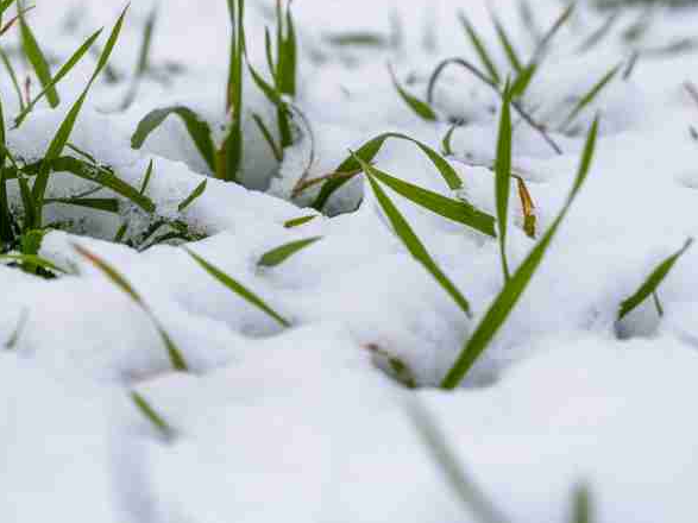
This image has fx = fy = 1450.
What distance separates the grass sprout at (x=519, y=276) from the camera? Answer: Around 0.390 metres
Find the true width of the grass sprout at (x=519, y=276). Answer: Around 0.004 metres
